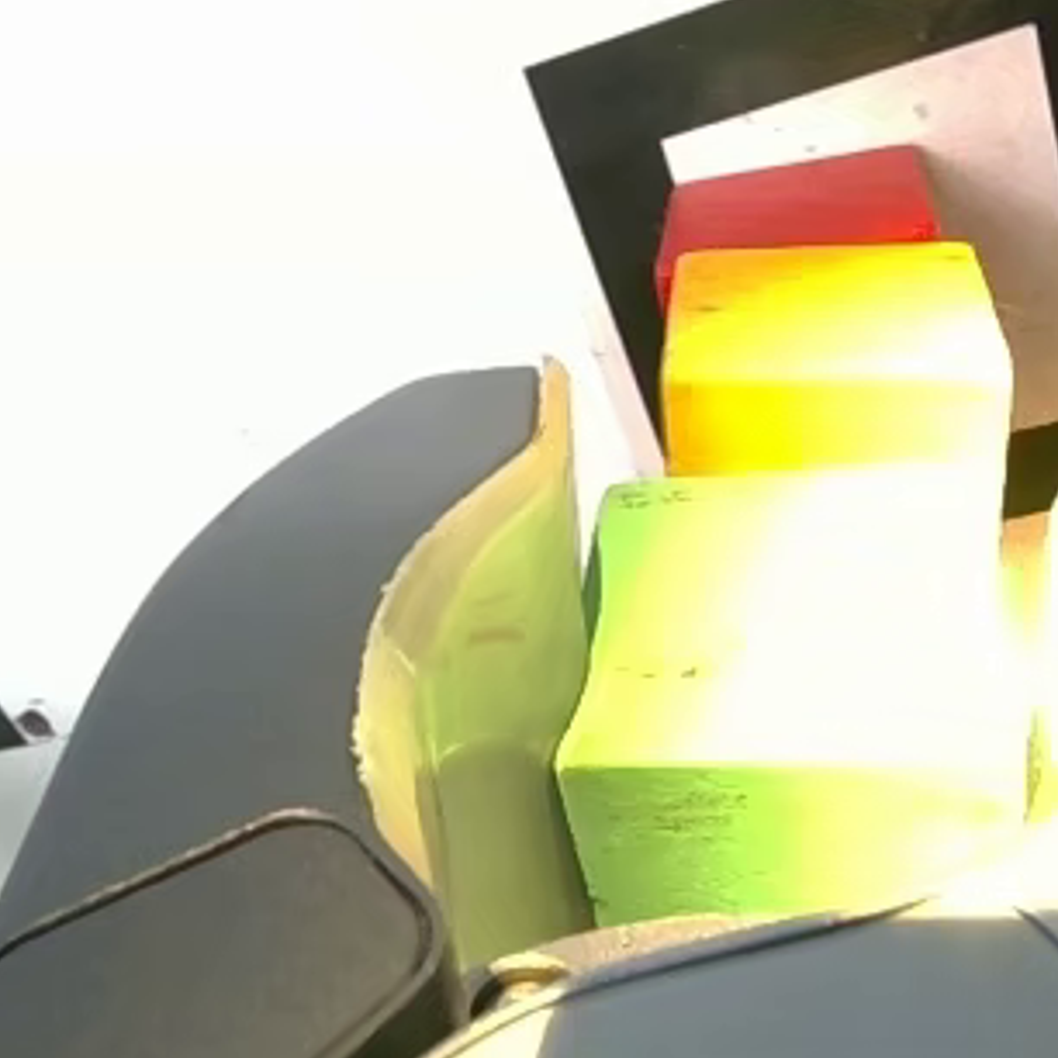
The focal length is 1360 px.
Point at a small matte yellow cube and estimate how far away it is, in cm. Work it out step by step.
Location: (814, 357)
Opposite edges: (665, 361), (1007, 357)
Apparent span = sqrt((1007 - 665)^2 + (361 - 357)^2) = 342 px
Actual span ≈ 4.0 cm
Distance from the camera = focal length * actual span / apparent span = 1360 * 4.0 / 342 = 15.9 cm
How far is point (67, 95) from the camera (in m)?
0.236
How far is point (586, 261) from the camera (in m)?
0.239
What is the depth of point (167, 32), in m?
0.228
